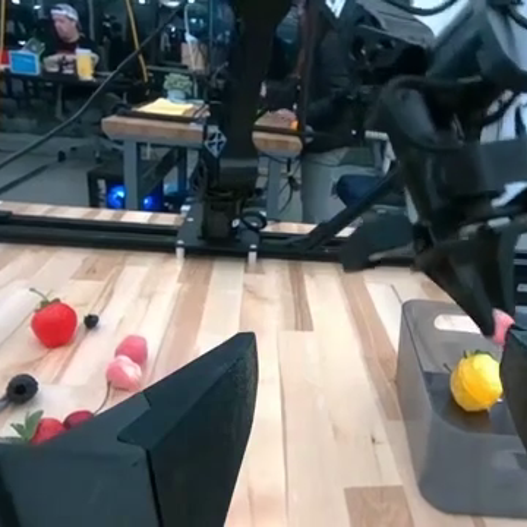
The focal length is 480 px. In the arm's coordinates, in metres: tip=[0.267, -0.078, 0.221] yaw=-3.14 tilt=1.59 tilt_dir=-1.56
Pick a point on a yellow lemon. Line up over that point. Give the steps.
Yellow lemon: pixel (476, 387)
Spot straight below the gripper: below the image
Error right in the image ≈ 0.148 m
Error up in the image ≈ 0.279 m
Image right, in the arm's axes = (cos(yaw), sin(yaw)) = (cos(-3.14), sin(-3.14)) = (-1.000, -0.002)
Image up, in the arm's axes = (-sin(yaw), cos(yaw)) = (0.002, -1.000)
Move = error right * image right + error up * image up = 0.148 * (-1.000, -0.002) + 0.279 * (0.002, -1.000) = (-0.147, -0.279) m
Target = tip + move = (0.267, -0.078) + (-0.147, -0.279) = (0.120, -0.357) m
Length of the move = sqrt((-0.147)^2 + (-0.279)^2) = 0.315 m
Lined up already (within 0.02 m)? 0.315 >= 0.02, so no
